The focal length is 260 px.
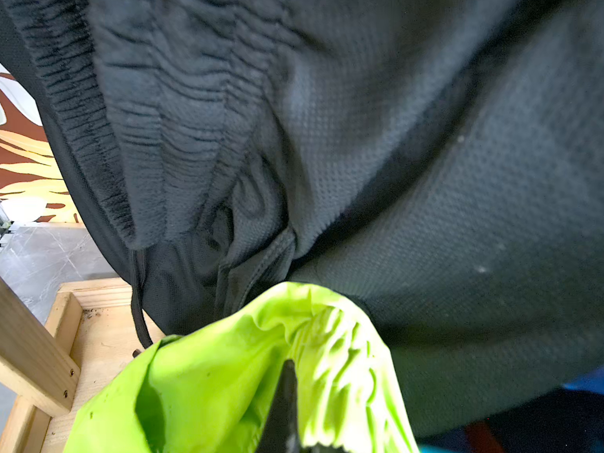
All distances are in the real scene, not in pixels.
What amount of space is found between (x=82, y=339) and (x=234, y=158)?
0.406m

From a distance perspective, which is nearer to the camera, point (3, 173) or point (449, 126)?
point (449, 126)

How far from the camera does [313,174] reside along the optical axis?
7.7cm

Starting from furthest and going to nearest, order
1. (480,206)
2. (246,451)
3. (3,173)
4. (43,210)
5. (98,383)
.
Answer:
(43,210), (3,173), (98,383), (246,451), (480,206)

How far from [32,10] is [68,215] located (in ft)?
1.789

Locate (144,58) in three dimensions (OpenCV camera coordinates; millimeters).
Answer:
(-44, -44, 74)

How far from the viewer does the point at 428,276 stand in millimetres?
77

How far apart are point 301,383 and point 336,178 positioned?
0.054 metres

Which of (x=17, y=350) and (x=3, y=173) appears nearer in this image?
(x=17, y=350)

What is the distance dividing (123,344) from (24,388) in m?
0.121

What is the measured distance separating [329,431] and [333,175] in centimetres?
6.1

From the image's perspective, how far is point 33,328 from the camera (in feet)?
0.784

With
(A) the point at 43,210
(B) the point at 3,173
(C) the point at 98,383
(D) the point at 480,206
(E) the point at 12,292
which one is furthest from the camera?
(A) the point at 43,210

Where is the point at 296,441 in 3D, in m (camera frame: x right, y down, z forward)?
(-0.001, 0.049, 0.064)

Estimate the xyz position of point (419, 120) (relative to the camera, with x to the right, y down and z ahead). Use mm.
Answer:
(28, -23, 63)

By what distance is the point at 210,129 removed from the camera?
0.293ft

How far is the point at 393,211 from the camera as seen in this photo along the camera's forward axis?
0.230 feet

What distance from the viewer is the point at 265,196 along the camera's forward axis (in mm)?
100

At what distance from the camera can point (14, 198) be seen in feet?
1.500

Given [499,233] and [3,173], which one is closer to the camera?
[499,233]

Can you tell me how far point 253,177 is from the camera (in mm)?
100

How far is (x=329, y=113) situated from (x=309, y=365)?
0.064 meters

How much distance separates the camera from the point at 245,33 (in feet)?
0.229
